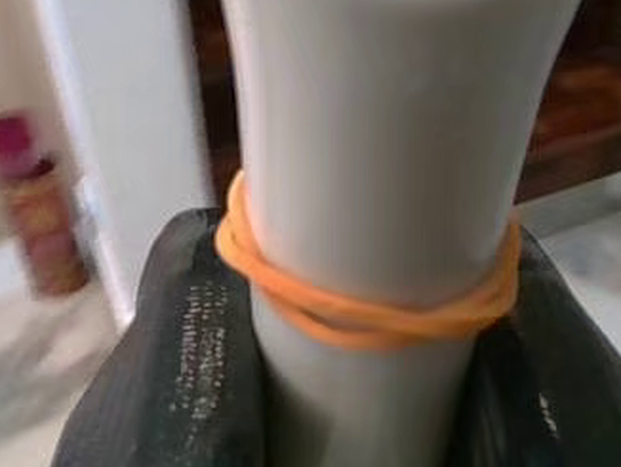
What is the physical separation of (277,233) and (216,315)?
1.2cm

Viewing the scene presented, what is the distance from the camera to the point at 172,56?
904 millimetres

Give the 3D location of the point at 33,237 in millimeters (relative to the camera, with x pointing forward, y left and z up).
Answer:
(1210, 434, -6)

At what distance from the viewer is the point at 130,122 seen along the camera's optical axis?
36.50 inches

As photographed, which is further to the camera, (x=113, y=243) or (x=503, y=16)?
(x=113, y=243)

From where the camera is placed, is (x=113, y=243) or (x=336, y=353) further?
(x=113, y=243)

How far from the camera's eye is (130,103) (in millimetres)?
914

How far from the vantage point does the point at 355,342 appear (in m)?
0.062

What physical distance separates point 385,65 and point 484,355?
0.027 metres

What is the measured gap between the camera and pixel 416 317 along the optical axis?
2.41 inches

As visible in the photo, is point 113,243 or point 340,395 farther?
point 113,243

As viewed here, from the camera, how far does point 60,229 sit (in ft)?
4.008

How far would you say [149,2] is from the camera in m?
0.867

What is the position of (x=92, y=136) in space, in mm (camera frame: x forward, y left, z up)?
(918, 260, 116)

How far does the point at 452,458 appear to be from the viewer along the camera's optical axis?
0.076m
